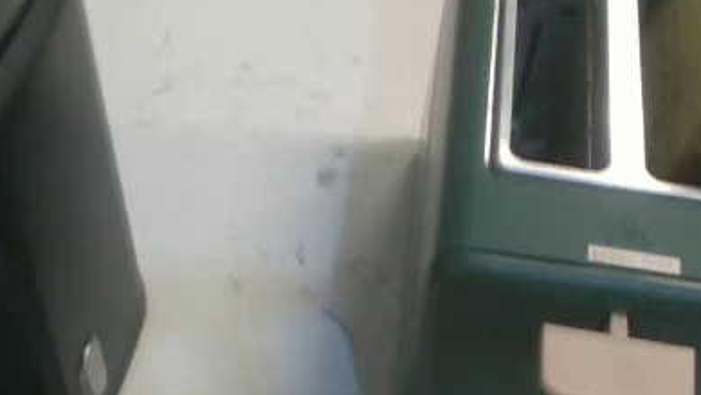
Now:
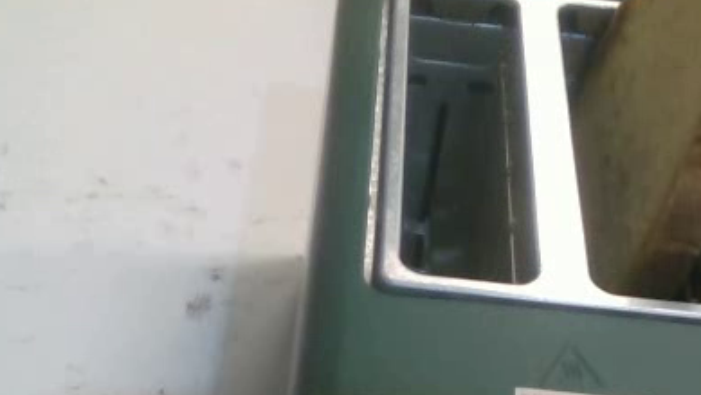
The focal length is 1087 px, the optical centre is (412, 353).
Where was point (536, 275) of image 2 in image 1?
[606, 165]
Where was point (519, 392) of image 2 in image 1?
[591, 248]
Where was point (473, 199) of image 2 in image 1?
[558, 101]
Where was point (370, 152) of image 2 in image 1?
[488, 67]
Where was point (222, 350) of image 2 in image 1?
[346, 214]
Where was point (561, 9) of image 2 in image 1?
out of view
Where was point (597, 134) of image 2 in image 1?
[660, 54]
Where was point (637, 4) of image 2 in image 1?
out of view
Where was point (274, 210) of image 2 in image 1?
[386, 98]
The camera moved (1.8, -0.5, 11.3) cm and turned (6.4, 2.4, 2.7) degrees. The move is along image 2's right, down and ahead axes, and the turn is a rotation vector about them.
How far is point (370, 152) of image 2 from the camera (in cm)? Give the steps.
Match in image 1: (488, 67)
Lens distortion: small
Without the rotation = (488, 67) rotated by (-6.4, -2.4, -2.7) degrees = (431, 192)
Parallax in x = 431 - 370 = 61 px
Pixels from centre = 431 - 412 = 19 px
Depth = (focal length * move right - pixels from centre * move ahead) / parallax = (1087 * 1.8 - 19 * 11.3) / 61 = (1956.6 - 214.7) / 61 = 1741.9 / 61 = 28.6 cm
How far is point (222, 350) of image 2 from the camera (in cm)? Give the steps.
Match in image 1: (346, 214)
Lens distortion: small
Without the rotation = (346, 214) rotated by (-6.4, -2.4, -2.7) degrees = (297, 340)
Parallax in x = 297 - 222 = 75 px
Pixels from centre = 297 - 412 = -115 px
Depth = (focal length * move right - pixels from centre * move ahead) / parallax = (1087 * 1.8 - (-115) * 11.3) / 75 = (1956.6 - (-1299.5)) / 75 = 3256.1 / 75 = 43.4 cm
